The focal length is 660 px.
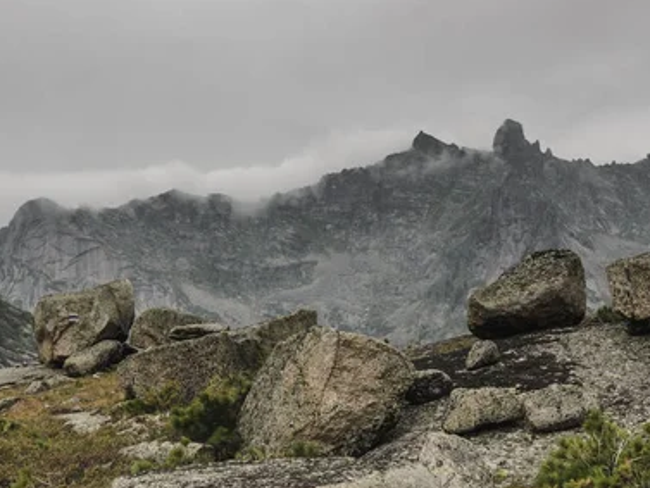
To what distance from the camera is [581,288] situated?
29.0 metres

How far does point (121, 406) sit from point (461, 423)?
16.2 m

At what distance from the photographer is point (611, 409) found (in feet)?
61.5

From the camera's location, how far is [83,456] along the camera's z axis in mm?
20637

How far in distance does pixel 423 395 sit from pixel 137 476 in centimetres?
1339

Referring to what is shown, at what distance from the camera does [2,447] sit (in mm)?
21492

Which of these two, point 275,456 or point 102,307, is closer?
point 275,456

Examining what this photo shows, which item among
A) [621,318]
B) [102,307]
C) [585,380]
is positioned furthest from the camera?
[102,307]

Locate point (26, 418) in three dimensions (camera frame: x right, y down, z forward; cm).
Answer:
(-1373, 806, 3063)

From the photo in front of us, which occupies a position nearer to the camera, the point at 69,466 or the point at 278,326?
the point at 69,466

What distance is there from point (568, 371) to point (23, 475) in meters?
17.3

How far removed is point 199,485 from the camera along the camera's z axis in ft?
32.3

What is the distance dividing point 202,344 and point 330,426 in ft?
40.3

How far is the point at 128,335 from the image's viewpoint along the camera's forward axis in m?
50.0

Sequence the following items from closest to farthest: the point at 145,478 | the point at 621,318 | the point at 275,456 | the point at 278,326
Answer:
the point at 145,478
the point at 275,456
the point at 621,318
the point at 278,326

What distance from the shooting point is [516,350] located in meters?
26.3

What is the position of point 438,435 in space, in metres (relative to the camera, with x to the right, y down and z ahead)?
(2.20, 3.71, 12.53)

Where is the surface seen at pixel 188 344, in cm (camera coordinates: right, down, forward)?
(-602, 446, 2926)

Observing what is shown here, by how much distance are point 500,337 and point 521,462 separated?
14.1m

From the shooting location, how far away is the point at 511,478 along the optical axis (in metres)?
15.0

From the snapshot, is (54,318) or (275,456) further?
(54,318)

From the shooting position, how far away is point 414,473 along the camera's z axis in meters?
9.91

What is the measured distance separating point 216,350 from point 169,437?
20.5 ft
